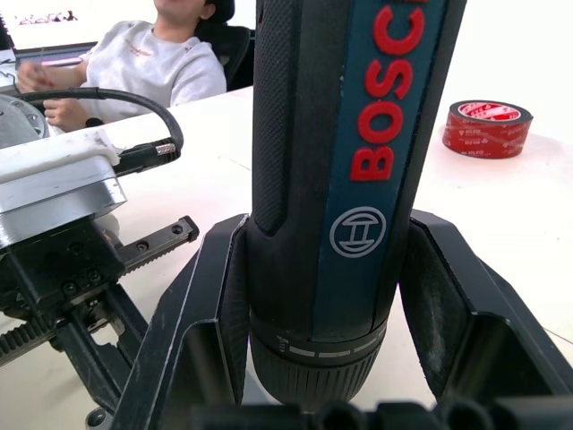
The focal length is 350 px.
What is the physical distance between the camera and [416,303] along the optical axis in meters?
0.076

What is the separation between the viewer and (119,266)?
153 mm

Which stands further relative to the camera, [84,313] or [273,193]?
[84,313]

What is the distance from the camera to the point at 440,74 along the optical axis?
0.198ft

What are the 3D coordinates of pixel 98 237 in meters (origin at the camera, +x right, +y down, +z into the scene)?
(-0.081, 0.010, 0.151)

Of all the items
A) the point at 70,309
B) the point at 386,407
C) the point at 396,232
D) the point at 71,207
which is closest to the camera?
the point at 386,407

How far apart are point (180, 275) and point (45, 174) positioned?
56 millimetres

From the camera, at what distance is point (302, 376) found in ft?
0.288

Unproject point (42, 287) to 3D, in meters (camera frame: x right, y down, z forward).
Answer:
(-0.090, 0.027, 0.129)

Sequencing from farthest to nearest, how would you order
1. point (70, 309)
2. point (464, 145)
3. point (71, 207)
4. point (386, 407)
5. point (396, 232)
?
point (464, 145) > point (70, 309) > point (71, 207) > point (396, 232) > point (386, 407)

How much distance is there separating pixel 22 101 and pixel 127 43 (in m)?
1.056

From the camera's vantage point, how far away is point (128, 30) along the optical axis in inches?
42.25

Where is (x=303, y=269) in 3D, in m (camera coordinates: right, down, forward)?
(0.004, 0.011, 0.072)

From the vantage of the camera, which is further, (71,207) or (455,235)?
(71,207)

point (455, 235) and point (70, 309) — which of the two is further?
point (70, 309)

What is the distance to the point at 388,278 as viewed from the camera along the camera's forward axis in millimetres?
77

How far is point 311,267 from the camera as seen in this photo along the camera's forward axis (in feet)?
0.232

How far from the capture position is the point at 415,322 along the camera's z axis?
0.077 meters

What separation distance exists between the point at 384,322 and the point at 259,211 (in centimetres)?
4.3

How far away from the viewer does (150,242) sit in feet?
0.601

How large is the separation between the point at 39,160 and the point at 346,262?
84 millimetres

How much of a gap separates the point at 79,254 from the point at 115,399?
5.8 centimetres

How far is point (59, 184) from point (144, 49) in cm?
109.2
